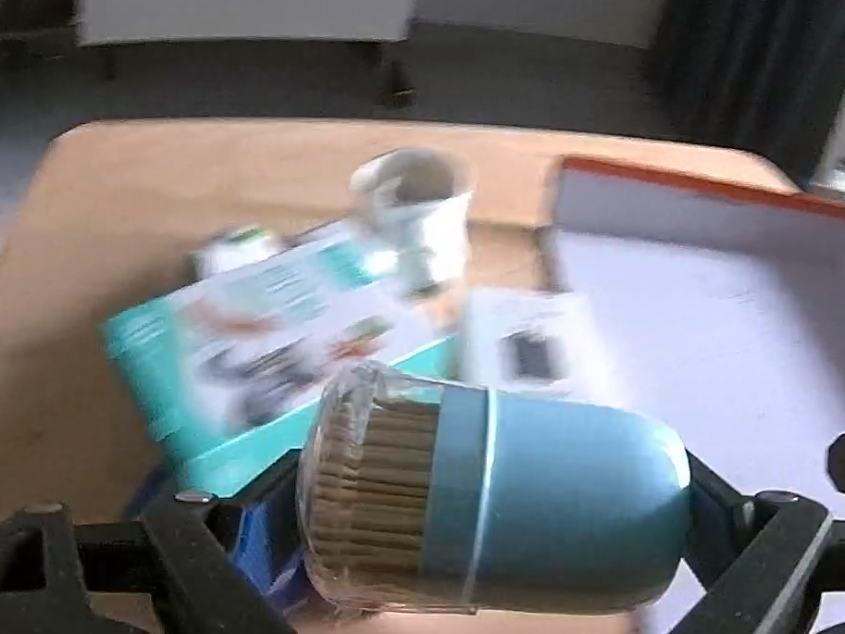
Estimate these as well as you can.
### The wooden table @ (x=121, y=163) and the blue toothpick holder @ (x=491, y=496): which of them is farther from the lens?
the wooden table

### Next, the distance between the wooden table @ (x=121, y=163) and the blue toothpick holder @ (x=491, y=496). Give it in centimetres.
38.9 centimetres

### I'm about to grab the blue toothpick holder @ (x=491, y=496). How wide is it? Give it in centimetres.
3.8 centimetres

